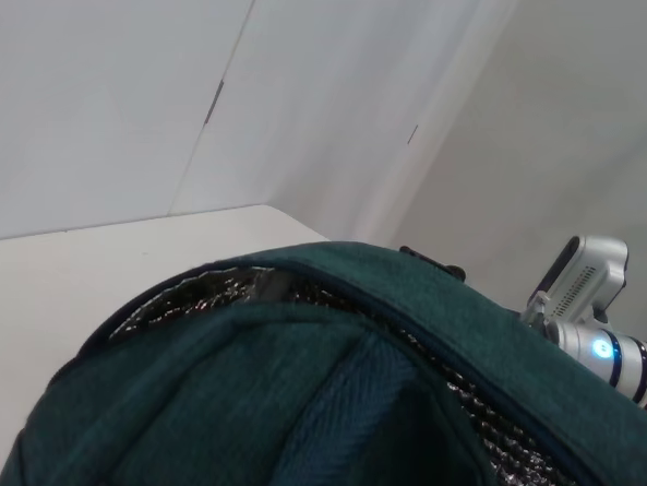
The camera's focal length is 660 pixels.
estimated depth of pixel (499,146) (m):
1.6
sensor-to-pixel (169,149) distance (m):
0.6
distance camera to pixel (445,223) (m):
1.7
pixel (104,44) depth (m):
0.5
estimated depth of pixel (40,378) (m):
0.4
